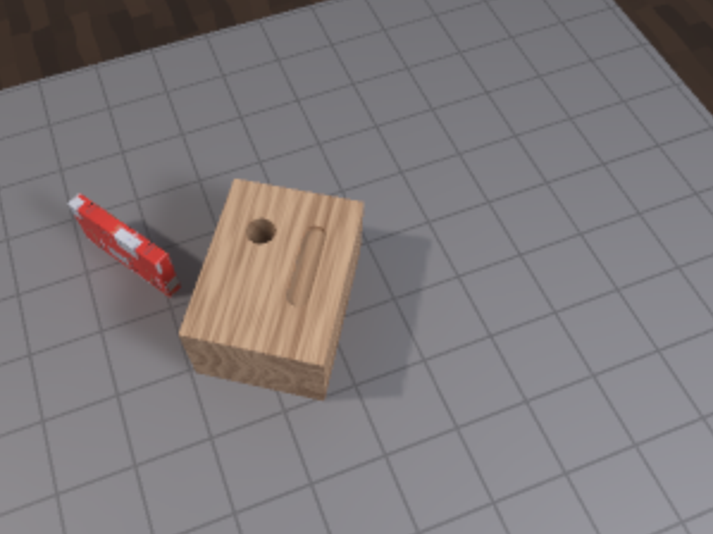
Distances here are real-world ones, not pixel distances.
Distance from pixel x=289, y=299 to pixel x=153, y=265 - 0.103 meters
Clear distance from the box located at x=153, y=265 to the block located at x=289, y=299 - 0.032 meters
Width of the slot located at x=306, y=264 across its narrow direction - 0.015 meters
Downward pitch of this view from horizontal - 60°
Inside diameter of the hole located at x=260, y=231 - 0.020 meters
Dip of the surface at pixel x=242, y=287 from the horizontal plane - 0°
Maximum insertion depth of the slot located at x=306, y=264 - 0.005 meters
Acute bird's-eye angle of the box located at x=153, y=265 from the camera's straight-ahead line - 59°
